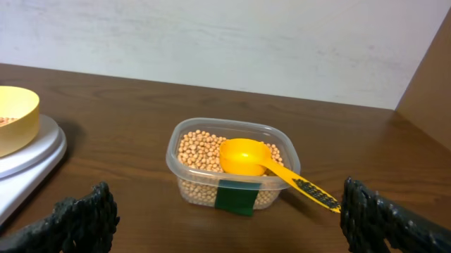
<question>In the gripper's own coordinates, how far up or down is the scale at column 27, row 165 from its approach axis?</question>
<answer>0.082m down</answer>
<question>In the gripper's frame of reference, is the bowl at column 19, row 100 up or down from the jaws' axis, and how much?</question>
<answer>0.027m down</answer>
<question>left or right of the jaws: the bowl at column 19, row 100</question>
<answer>Left</answer>
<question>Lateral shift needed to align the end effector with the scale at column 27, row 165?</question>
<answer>0.231m left</answer>
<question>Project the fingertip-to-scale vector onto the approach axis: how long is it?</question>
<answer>Around 0.148m</answer>
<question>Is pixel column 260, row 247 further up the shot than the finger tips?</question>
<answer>No</answer>
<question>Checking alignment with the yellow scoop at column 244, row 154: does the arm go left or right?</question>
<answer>Right</answer>
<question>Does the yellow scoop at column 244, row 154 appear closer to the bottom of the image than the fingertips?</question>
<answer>No</answer>
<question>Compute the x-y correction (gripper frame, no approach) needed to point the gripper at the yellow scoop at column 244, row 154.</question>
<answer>0.026m right / 0.082m down</answer>
